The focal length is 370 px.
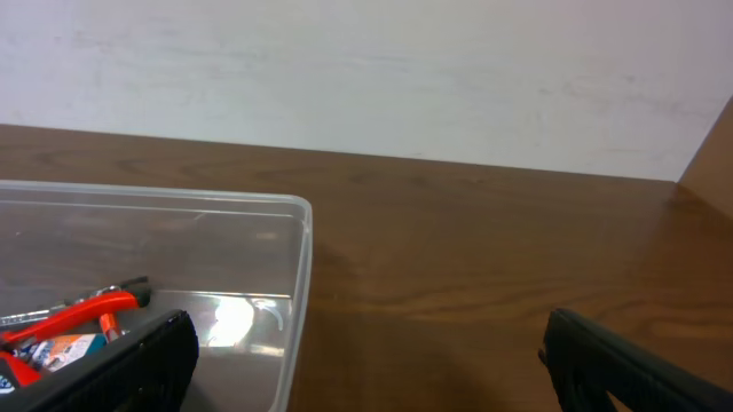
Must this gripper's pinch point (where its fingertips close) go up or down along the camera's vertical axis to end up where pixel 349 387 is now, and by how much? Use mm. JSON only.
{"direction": "down", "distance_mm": 95}

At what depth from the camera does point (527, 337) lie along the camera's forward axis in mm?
315

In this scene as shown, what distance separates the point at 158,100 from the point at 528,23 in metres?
0.565

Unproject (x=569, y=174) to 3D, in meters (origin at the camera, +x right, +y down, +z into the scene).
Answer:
(0.350, -0.050, 0.626)

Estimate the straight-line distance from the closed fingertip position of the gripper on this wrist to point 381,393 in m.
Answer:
0.194

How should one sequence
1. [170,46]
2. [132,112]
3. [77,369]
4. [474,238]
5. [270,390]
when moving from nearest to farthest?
[77,369]
[270,390]
[474,238]
[170,46]
[132,112]

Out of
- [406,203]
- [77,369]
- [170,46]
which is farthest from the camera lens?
[170,46]

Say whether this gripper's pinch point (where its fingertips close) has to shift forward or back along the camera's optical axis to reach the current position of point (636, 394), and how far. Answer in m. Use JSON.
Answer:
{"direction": "back", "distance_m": 0.030}

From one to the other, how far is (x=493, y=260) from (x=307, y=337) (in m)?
0.219

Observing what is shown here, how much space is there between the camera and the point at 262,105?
0.583 m

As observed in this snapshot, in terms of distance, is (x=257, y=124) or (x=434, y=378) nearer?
(x=434, y=378)

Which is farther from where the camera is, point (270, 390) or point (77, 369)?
point (270, 390)

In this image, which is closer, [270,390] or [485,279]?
[270,390]

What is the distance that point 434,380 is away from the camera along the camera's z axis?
0.273 m

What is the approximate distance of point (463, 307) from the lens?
34.0cm

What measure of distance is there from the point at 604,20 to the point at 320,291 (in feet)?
1.756

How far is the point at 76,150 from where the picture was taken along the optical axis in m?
0.547

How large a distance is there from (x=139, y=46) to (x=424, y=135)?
44.8 cm

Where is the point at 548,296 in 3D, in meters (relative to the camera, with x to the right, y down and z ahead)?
(0.180, 0.090, 0.360)

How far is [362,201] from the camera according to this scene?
1.602 feet

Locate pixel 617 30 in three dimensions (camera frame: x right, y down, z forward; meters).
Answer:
(0.361, -0.247, 0.521)

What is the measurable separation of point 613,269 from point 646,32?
1.181ft

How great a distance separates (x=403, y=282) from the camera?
0.363 m

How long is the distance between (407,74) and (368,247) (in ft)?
0.953

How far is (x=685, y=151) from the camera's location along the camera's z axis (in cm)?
61.0

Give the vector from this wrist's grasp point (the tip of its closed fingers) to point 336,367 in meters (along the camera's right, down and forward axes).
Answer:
(-0.020, 0.087, 0.181)

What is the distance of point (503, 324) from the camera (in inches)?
12.83
